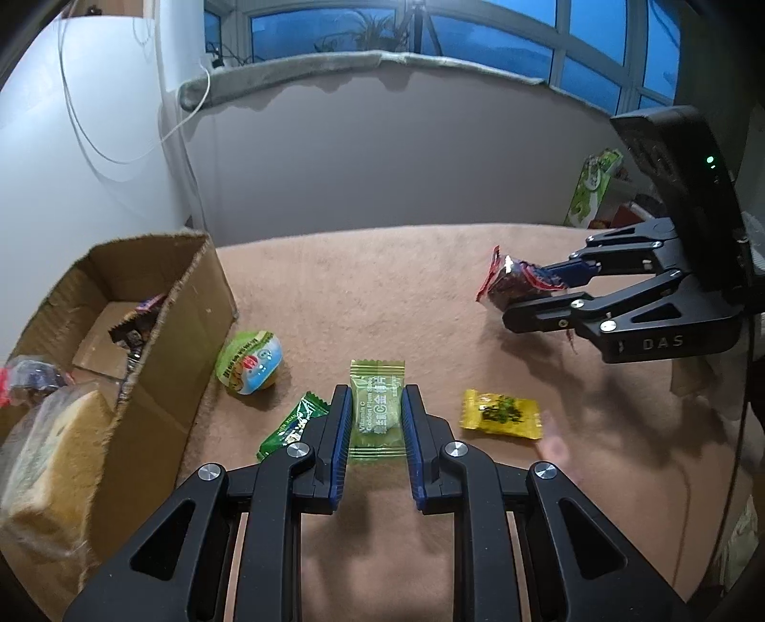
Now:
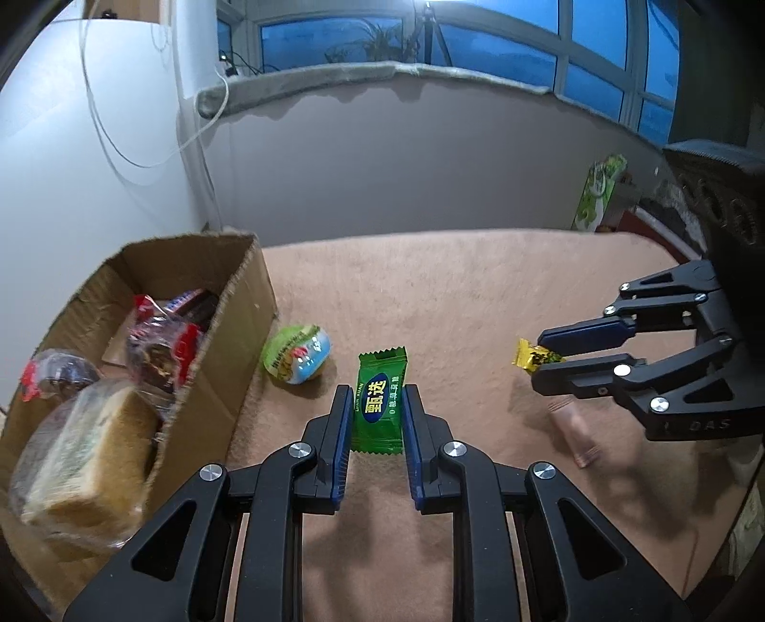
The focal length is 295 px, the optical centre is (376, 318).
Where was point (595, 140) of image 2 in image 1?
[591, 134]
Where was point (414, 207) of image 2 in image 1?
[401, 199]
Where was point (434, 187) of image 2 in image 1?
[422, 179]
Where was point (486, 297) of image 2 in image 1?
[463, 299]
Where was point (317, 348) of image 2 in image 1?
[268, 357]
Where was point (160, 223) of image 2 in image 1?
[140, 219]
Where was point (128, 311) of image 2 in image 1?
[98, 313]
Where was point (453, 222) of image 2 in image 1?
[441, 215]
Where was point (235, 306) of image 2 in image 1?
[180, 313]
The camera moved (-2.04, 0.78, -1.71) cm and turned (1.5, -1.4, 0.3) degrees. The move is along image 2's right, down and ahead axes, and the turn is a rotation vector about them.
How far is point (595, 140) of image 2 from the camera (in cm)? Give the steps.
Same point in image 1: (591, 134)
Lens distortion: too large to triangulate
Depth ≈ 58.2 cm
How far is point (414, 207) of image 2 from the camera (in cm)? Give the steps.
Same point in image 1: (401, 199)
Lens distortion: small
Without the rotation = (401, 199) rotated by (-1.5, 1.4, -0.3) degrees = (407, 207)
Shift in x = 407 - 414 = -7 px, too small to triangulate
Depth ≈ 70.1 cm
